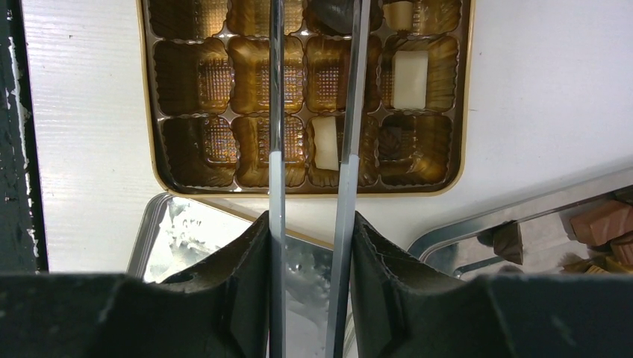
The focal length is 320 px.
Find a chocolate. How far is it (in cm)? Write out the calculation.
Position in the image: (605, 223)
Endpoints: (597, 207), (611, 239)
Size in the image = √((611 - 597)² + (239 - 207)²) = 35 px
Physical size ≈ 2.4 cm
Distance from the camera = focal length · physical size / size in the image = 320 · 2.4 / 35 = 21.9 cm
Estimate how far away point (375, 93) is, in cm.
19.1
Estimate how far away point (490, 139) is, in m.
0.235
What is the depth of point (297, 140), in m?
0.214
